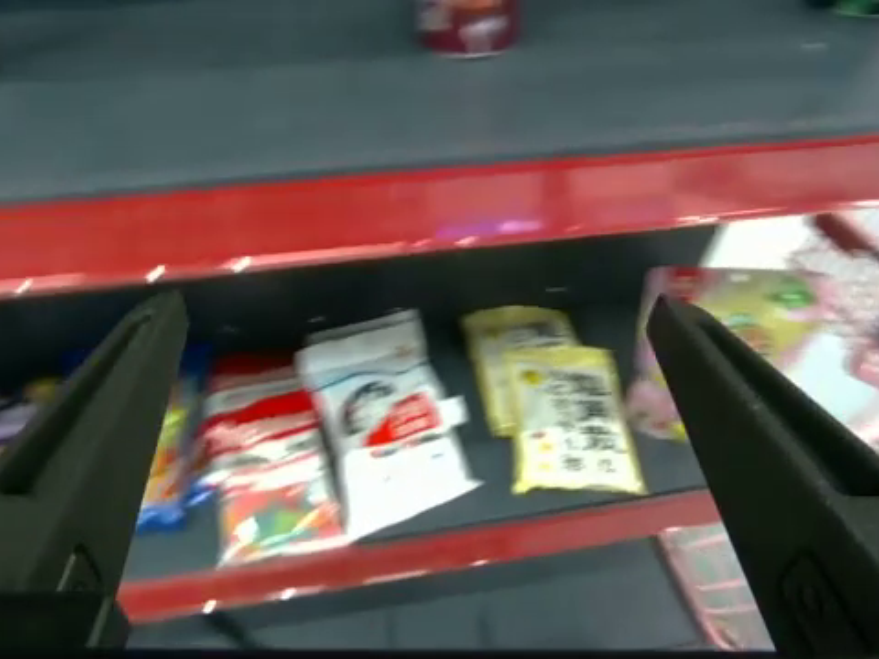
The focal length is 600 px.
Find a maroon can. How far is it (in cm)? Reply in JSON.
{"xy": [469, 28], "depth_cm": 38.2}
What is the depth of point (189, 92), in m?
0.369
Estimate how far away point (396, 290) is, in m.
0.762
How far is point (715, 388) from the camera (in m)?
0.101
